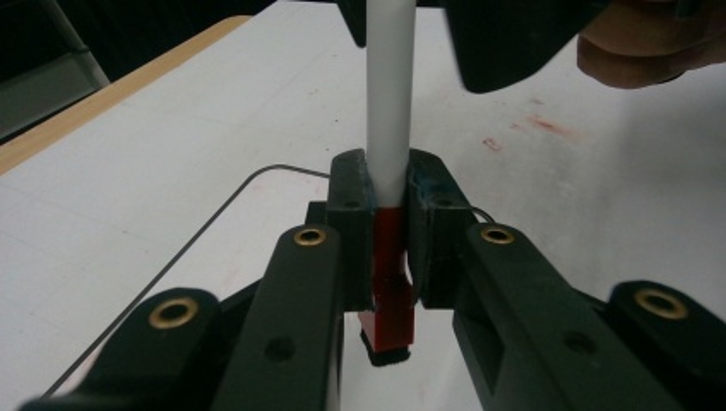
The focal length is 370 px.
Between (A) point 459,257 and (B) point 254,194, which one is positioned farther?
(B) point 254,194

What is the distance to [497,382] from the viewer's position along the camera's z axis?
6.4 cm

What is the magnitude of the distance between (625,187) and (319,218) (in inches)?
7.95

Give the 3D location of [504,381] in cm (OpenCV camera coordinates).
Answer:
(2.3, 2.9, 6.1)

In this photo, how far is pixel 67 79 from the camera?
1395 millimetres

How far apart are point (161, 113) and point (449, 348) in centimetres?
31.8

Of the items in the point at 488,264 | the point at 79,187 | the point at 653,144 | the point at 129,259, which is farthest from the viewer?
the point at 79,187

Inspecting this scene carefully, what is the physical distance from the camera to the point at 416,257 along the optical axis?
91 millimetres

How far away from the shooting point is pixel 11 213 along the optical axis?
0.845ft

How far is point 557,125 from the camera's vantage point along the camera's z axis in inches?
10.20

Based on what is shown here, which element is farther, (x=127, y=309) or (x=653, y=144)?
(x=653, y=144)

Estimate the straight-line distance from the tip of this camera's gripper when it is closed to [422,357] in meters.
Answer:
0.08

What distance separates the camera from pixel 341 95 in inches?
12.77

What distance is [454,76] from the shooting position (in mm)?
324

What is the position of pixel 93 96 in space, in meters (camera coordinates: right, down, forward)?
(-0.304, -0.123, 0.414)

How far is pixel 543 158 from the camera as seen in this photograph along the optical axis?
237 millimetres

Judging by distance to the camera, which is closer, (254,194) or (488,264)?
(488,264)

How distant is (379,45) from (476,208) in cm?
15.0

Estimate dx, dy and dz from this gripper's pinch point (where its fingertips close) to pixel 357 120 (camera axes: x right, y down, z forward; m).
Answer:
(-0.010, -0.062, 0.184)

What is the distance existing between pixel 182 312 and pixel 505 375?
5.4 centimetres

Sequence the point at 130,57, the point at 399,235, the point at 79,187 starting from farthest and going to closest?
1. the point at 130,57
2. the point at 79,187
3. the point at 399,235

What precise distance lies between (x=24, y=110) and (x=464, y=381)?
68.62 inches

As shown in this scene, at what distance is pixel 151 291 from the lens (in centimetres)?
19.3

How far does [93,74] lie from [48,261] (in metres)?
1.60

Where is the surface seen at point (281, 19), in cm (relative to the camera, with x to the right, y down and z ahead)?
(-10.7, -24.3, 48.3)

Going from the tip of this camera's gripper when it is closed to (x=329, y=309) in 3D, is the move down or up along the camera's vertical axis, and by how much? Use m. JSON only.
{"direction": "down", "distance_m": 0.021}

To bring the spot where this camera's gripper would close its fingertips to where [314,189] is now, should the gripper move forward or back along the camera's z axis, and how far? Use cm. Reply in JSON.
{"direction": "forward", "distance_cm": 12.8}
